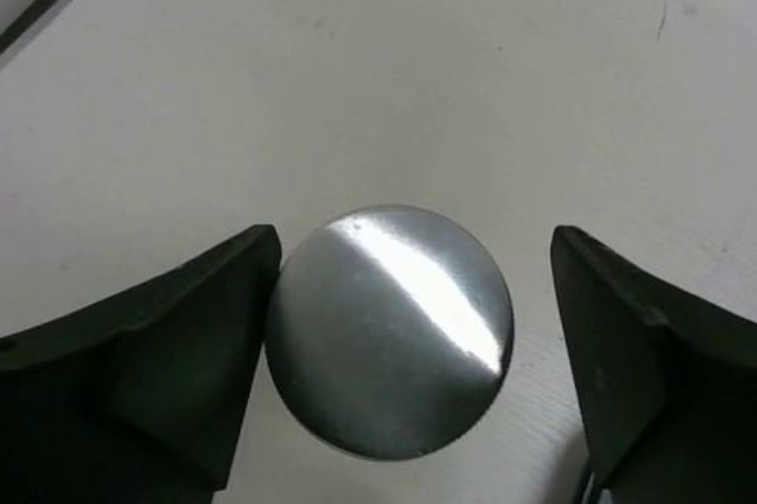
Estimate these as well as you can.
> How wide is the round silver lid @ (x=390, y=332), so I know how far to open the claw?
58 millimetres.
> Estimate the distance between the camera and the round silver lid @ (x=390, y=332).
137 millimetres.
